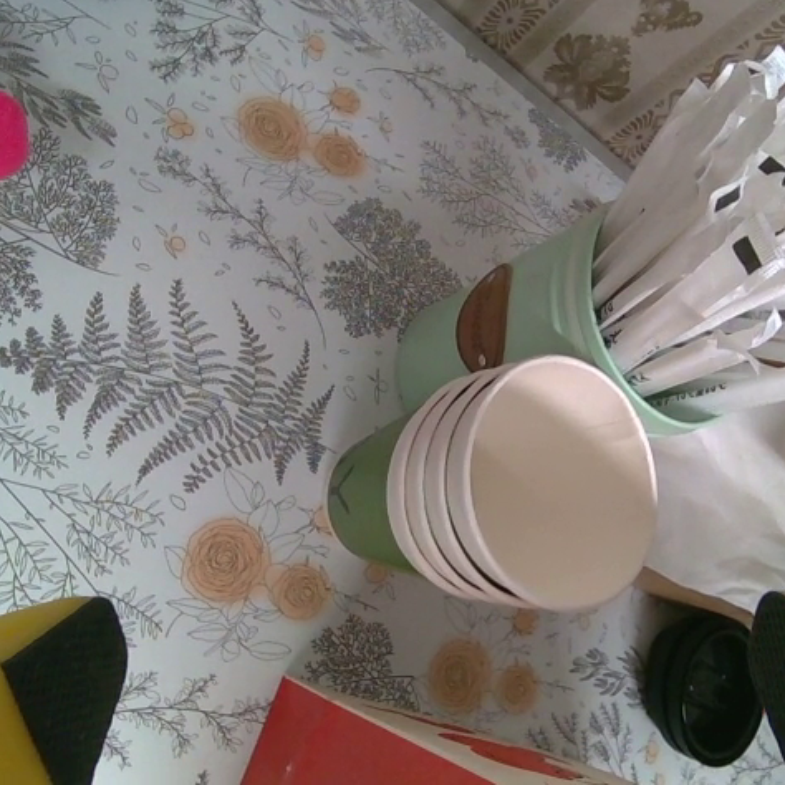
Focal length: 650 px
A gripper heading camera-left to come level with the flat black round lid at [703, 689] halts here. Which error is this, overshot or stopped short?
overshot
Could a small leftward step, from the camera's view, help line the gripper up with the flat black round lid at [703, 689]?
no
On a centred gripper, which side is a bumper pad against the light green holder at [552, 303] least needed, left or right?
left
